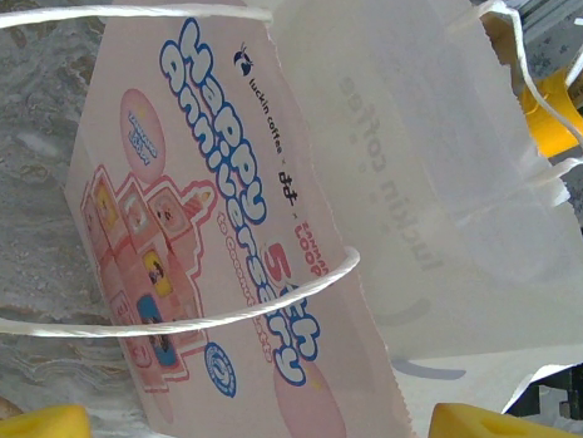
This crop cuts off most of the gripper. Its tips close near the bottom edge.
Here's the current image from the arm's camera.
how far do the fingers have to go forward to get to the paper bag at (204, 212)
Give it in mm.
122 mm

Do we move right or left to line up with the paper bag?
left

